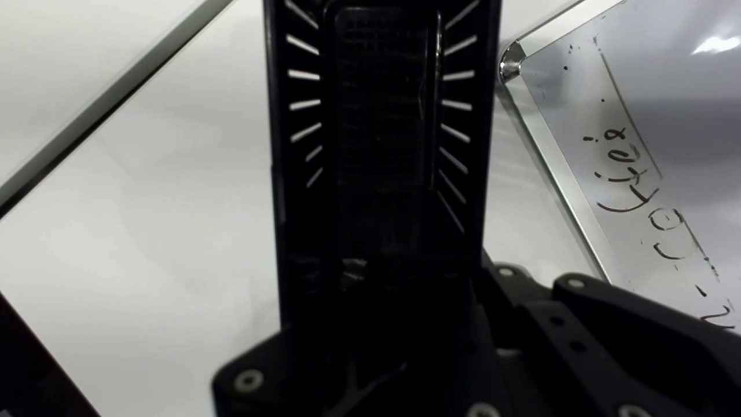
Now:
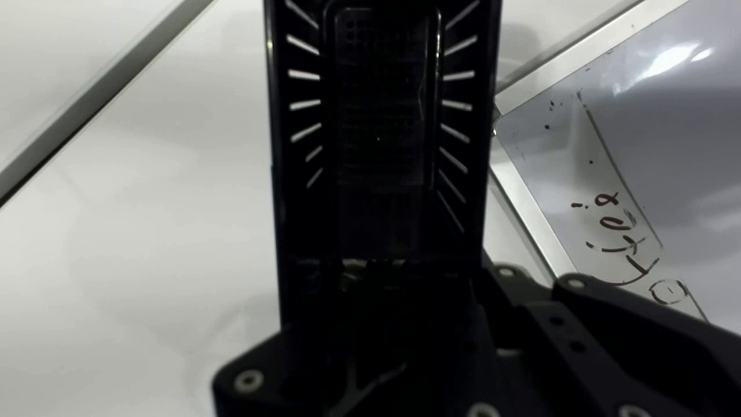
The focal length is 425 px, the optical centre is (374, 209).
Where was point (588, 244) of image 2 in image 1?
[596, 174]
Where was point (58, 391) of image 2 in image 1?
[130, 296]
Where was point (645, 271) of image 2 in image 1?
[645, 199]
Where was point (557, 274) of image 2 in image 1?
[567, 201]
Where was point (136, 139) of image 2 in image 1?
[209, 74]
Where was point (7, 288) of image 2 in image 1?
[92, 204]
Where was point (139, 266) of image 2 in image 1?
[204, 187]
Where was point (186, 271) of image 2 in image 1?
[245, 192]
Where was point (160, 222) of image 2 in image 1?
[225, 148]
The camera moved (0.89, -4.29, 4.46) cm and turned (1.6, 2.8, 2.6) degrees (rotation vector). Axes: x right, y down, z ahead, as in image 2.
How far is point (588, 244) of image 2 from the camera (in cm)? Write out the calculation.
Match in image 1: (596, 174)
Lens distortion: small
Without the rotation = (596, 174) rotated by (-1.6, -2.8, -2.6) degrees = (568, 177)
Disparity in y = 177 − 244 = -67 px
Pixels from centre = 177 − 209 = -32 px
Depth = (focal length × move down − pixels from centre × move ahead) / disparity = (425 × (-4.29) − (-32) × 4.46) / (-67) = (-1823.25 − (-142.72)) / (-67) = -1680.53 / (-67) = 25.1 cm
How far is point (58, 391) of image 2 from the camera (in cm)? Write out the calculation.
Match in image 1: (130, 296)
Lens distortion: small
Without the rotation = (130, 296) rotated by (-1.6, -2.8, -2.6) degrees = (105, 323)
Disparity in y = 323 − 391 = -68 px
Pixels from centre = 323 − 209 = 114 px
Depth = (focal length × move down − pixels from centre × move ahead) / disparity = (425 × (-4.29) − 114 × 4.46) / (-68) = (-1823.25 − 508.44) / (-68) = -2331.69 / (-68) = 34.3 cm
